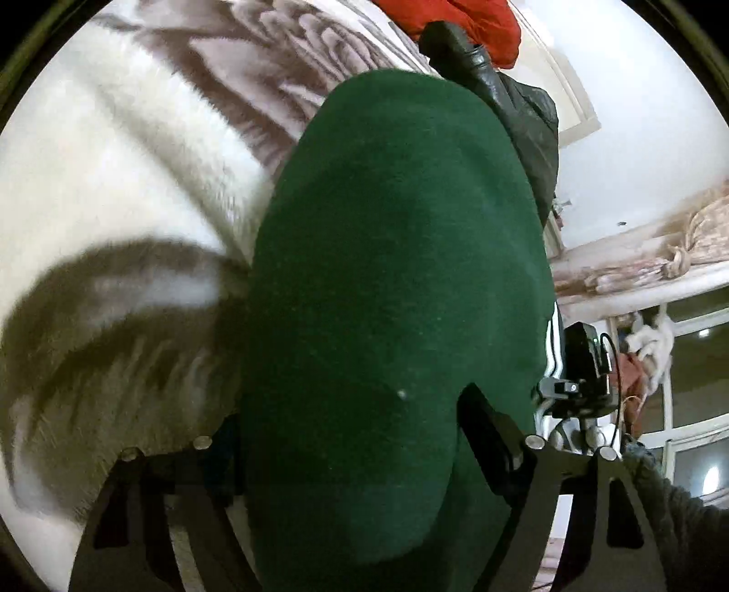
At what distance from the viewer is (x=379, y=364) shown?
0.229 ft

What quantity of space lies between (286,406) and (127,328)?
0.072 m

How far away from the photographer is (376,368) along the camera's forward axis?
0.069 metres

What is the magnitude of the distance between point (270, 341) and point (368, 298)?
0.031 m

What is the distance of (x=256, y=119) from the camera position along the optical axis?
0.429 ft

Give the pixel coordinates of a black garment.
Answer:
[515,109]

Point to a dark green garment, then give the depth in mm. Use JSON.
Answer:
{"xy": [391, 273], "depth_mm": 74}

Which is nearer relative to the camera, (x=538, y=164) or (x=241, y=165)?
(x=241, y=165)

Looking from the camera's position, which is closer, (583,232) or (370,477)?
(370,477)

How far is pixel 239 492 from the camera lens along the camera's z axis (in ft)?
0.209

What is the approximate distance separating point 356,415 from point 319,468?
0.056 ft

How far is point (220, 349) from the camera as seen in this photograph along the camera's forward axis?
10.6 centimetres

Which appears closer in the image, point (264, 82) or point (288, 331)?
point (288, 331)

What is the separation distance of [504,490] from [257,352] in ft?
0.278

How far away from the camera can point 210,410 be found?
0.320 feet

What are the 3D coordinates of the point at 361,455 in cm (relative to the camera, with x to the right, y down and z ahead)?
(-0.1, 3.6, 6.3)

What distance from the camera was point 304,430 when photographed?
0.066m

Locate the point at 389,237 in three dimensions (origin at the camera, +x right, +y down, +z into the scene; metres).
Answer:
(0.007, -0.020, 0.075)

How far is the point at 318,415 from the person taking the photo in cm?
6.6
